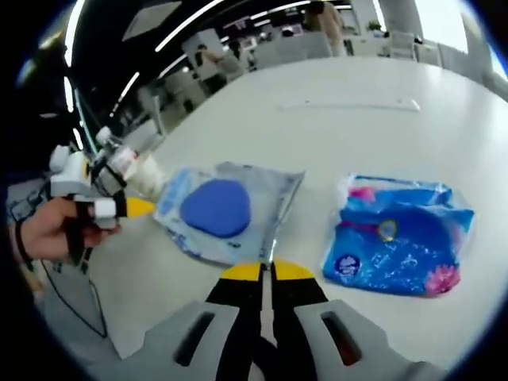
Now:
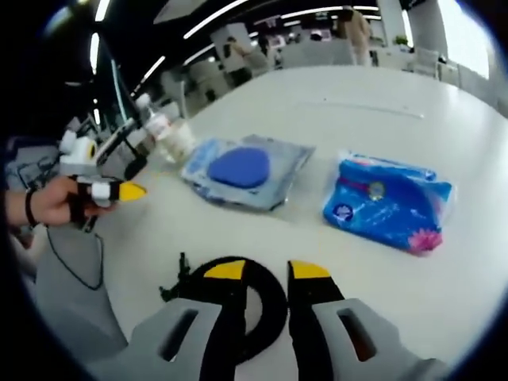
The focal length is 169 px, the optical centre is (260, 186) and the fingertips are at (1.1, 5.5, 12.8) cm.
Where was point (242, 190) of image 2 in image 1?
[221, 240]
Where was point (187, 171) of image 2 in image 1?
[159, 213]
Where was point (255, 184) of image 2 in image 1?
[235, 233]
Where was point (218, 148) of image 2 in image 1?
[190, 182]
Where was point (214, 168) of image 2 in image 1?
[187, 210]
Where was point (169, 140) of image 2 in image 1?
[136, 178]
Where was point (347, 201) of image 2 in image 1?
[351, 249]
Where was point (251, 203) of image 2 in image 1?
[232, 262]
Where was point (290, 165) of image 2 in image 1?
[275, 203]
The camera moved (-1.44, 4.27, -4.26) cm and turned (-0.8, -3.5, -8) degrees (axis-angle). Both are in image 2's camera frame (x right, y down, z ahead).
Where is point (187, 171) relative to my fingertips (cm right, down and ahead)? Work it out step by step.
In image 1: (159, 213)
Lens distortion: too large to triangulate
Estimated depth ≈ 27.0 cm
Right of the camera ≈ -12.5 cm
Down from the camera ≈ -2.5 cm
Offset = (right, down, depth) - fingertips = (-12.5, -2.5, 27.0) - (1.1, 5.5, 12.8) = (-13.6, -8.0, 14.2) cm
If I closed now, would that point be between the fingertips? no
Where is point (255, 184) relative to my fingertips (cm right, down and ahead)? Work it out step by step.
In image 1: (235, 233)
Lens distortion: small
With the camera's turn undone = (235, 233) rotated by (0.8, 3.5, 8) degrees = (239, 227)
Disparity in y = 227 - 184 = 43 px
Pixels from centre = 227 - 186 = 41 px
Depth = (focal length · move down - pixels from centre · move ahead) / disparity = (169 · 4.27 - 41 · (-4.26)) / 43 = (721.63 - (-174.66)) / 43 = 896.29 / 43 = 20.8 cm
Right of the camera = (x - centre x) · depth / focal length = (255 - 260) · 20.8 / 169 = -0.6 cm
Down from the camera = (y - centre y) · depth / focal length = (184 - 186) · 20.8 / 169 = -0.2 cm
Offset = (right, down, depth) - fingertips = (-0.6, -0.2, 20.8) - (1.1, 5.5, 12.8) = (-1.7, -5.7, 8.0) cm
If I closed now, would that point be between the fingertips? no
